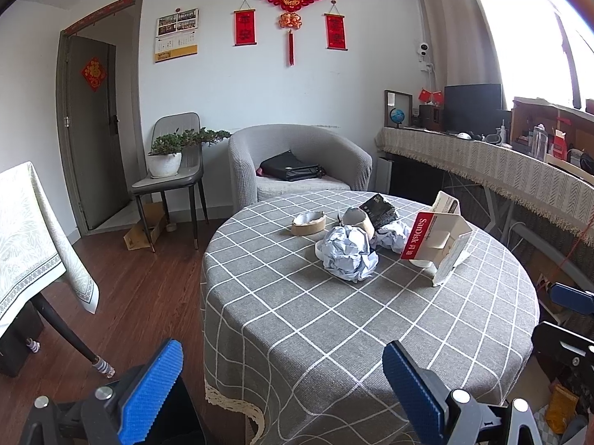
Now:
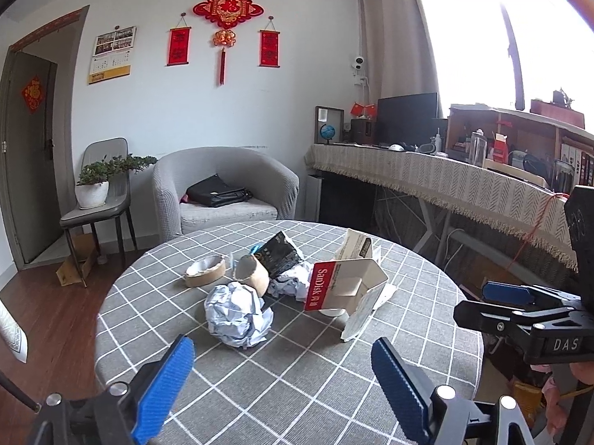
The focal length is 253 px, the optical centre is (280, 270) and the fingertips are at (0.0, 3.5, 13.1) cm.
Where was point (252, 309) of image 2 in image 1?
[364, 248]
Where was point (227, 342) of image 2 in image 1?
[340, 276]
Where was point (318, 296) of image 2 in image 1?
[415, 245]
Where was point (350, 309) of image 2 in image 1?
[437, 260]
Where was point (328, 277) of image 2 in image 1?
[426, 227]
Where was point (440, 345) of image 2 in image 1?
[506, 302]
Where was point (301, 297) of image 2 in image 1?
[398, 247]
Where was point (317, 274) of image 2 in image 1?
[418, 223]
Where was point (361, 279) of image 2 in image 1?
[449, 233]
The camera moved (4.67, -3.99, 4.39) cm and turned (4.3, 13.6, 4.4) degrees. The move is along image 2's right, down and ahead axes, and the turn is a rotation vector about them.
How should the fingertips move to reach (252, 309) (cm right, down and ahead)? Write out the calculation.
Match in image 1: (364, 248)
Lens distortion: too large to triangulate
Depth by eye ≈ 20.9 cm
Right of the camera = (x − centre x) × depth ÷ focal length = (252 − 280) × 20.9 ÷ 253 = -2.3 cm
Down from the camera = (y − centre y) × depth ÷ focal length = (309 − 270) × 20.9 ÷ 253 = 3.2 cm
From the fingertips = (right, down, depth) − fingertips = (-2.3, 3.2, 20.9) − (0.0, 3.5, 13.1) = (-2.3, -0.3, 7.8) cm
Is that point where the fingertips would close? no
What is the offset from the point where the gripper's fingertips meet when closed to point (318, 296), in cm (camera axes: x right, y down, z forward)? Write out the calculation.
Match in image 1: (415, 245)
Lens distortion: too large to triangulate
Depth by eye ≈ 22.8 cm
Right of the camera = (x − centre x) × depth ÷ focal length = (318 − 280) × 22.8 ÷ 253 = 3.4 cm
Down from the camera = (y − centre y) × depth ÷ focal length = (296 − 270) × 22.8 ÷ 253 = 2.3 cm
From the fingertips = (right, down, depth) − fingertips = (3.4, 2.3, 22.8) − (0.0, 3.5, 13.1) = (3.4, -1.2, 9.7) cm
Is that point where the fingertips would close? no
